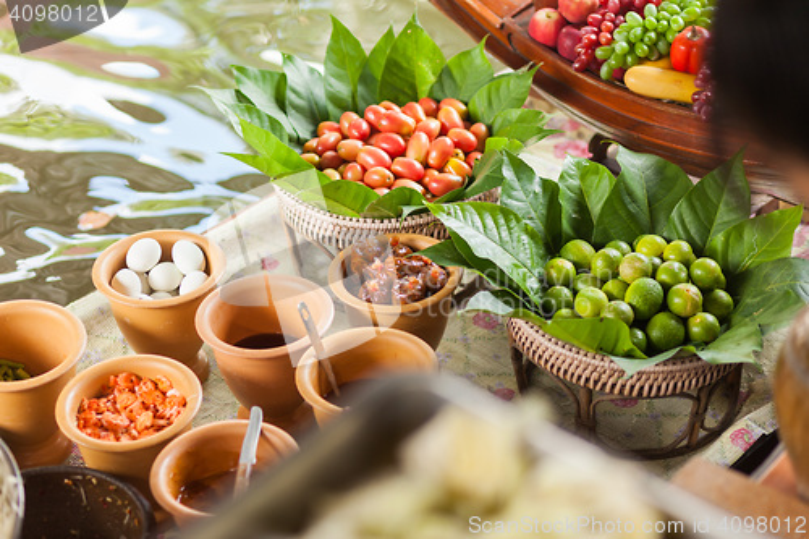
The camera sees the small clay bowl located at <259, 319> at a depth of 1.37 metres.
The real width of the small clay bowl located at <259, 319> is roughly 0.13 metres.
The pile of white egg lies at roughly 1.41 metres from the camera.
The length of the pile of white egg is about 0.11 metres.
